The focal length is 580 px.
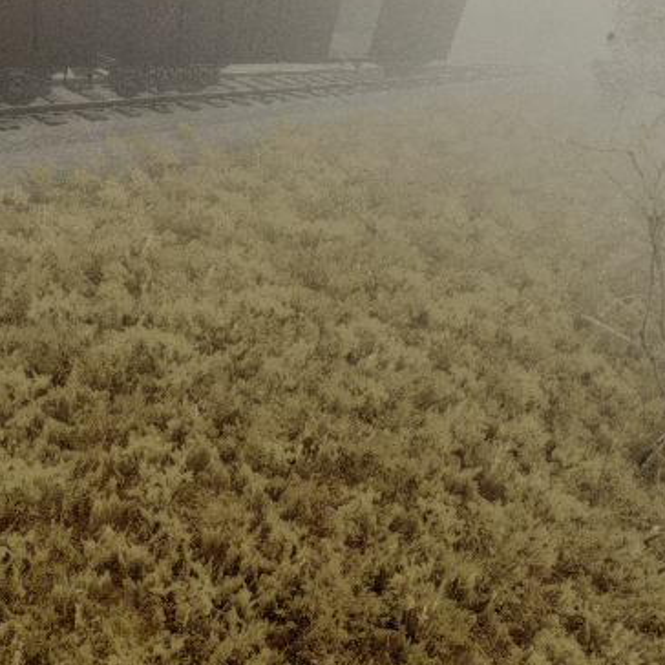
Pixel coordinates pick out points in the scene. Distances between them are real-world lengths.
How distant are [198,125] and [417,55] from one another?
13.1 meters

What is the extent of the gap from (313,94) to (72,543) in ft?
57.2

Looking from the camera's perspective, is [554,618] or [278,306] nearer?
[554,618]

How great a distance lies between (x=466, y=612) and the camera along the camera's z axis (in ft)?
15.3

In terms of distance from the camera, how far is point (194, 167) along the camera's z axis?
1177 centimetres

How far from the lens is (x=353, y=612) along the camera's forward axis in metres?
4.57

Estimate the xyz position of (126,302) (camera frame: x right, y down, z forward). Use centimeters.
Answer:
(-256, -37, 699)

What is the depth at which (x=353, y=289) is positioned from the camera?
986 centimetres

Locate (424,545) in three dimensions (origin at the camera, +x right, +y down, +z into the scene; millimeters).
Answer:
(835, 2007, 5549)

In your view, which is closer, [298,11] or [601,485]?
[601,485]

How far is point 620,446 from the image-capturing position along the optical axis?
7933 millimetres

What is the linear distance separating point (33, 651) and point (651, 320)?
36.7 feet

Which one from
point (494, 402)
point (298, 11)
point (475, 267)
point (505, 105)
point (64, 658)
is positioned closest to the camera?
point (64, 658)

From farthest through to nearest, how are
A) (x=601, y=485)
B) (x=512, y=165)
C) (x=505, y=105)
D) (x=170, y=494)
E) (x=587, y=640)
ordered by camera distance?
1. (x=505, y=105)
2. (x=512, y=165)
3. (x=601, y=485)
4. (x=587, y=640)
5. (x=170, y=494)

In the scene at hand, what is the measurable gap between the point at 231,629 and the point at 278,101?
15999 millimetres

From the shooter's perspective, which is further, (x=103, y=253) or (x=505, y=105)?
(x=505, y=105)

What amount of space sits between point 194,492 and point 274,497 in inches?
31.9

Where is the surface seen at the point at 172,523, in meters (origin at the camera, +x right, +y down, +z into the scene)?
(-1.43, 1.70, 4.98)

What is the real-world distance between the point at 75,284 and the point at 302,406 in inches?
138

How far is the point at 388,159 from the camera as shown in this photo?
1489 centimetres

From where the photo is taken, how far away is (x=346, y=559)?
16.6 feet

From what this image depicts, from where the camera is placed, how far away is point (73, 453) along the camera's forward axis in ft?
17.1
